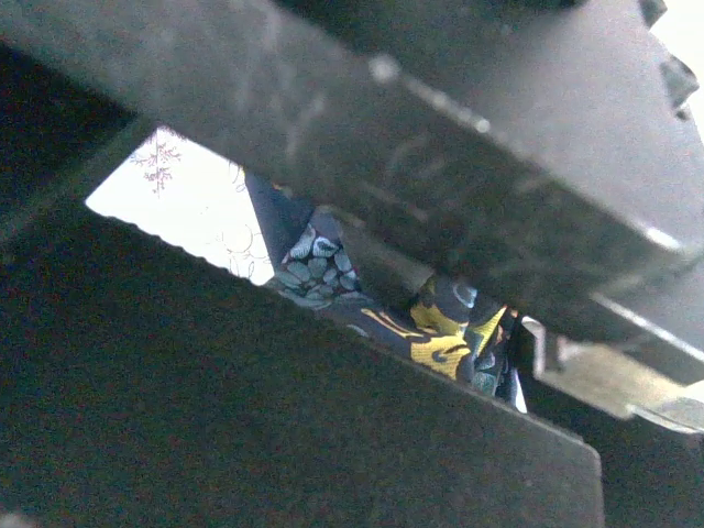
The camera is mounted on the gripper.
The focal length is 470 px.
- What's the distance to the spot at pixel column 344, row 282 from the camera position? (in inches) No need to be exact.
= 5
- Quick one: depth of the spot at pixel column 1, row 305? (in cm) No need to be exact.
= 3
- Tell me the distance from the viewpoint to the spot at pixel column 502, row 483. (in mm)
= 40
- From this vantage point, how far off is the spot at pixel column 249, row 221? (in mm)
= 154
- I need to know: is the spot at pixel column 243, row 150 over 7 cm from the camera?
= no
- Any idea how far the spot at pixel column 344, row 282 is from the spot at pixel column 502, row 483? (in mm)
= 98
